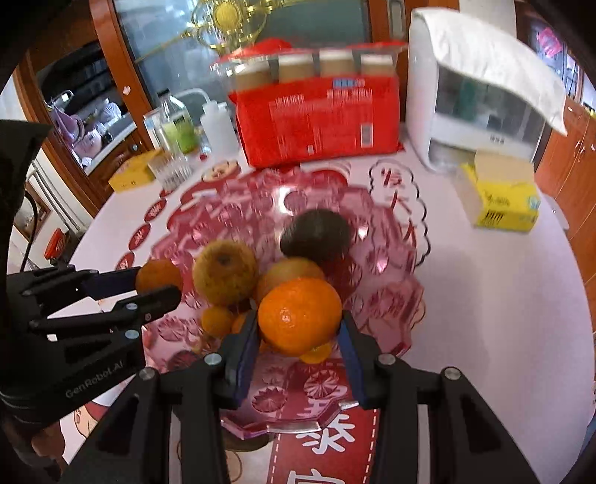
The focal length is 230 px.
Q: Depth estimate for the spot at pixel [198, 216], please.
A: about 10.1 in
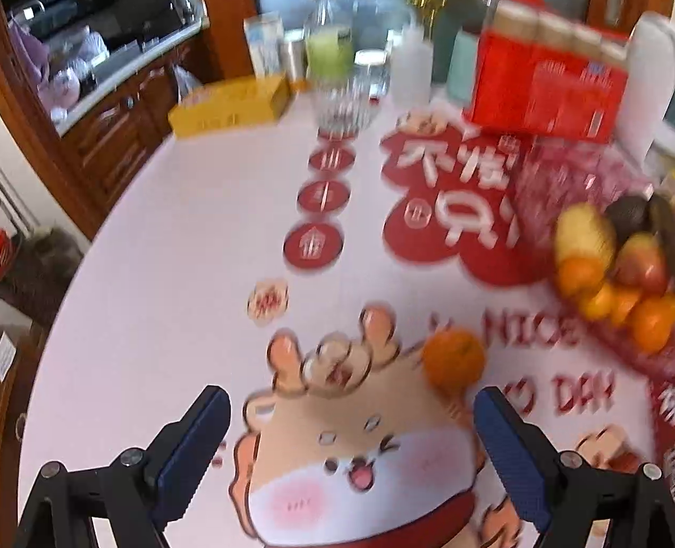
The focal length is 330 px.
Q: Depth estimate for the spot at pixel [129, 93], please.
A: about 41.4 in
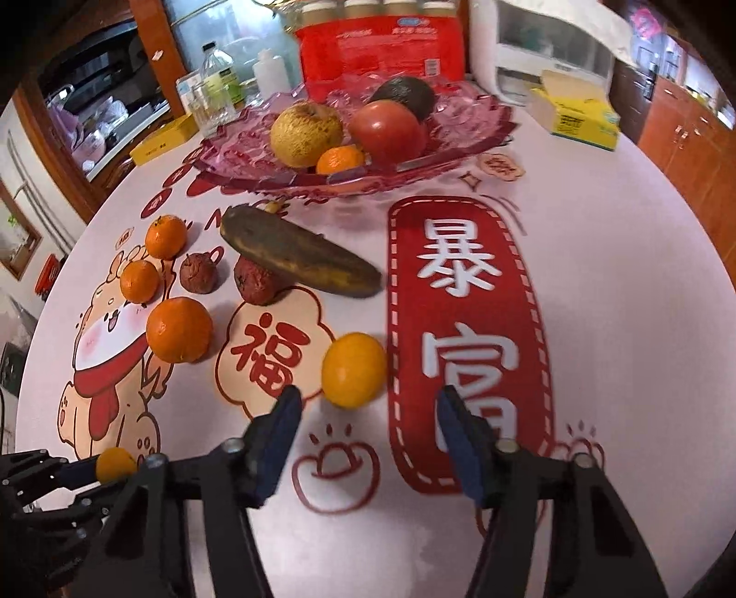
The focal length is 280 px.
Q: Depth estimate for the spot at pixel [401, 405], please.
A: about 5.4 in
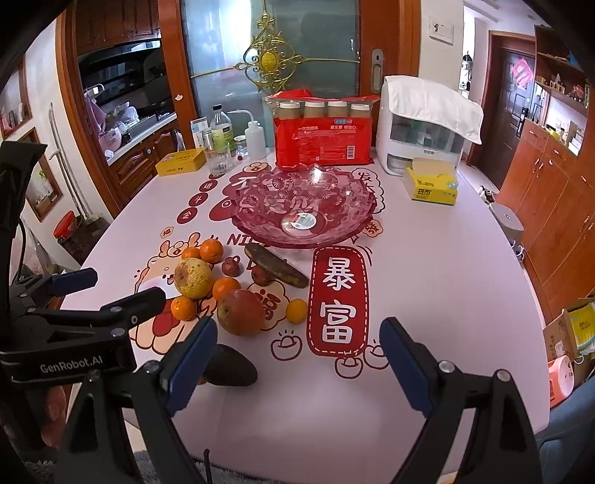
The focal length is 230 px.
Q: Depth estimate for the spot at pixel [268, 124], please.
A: about 28.7 in
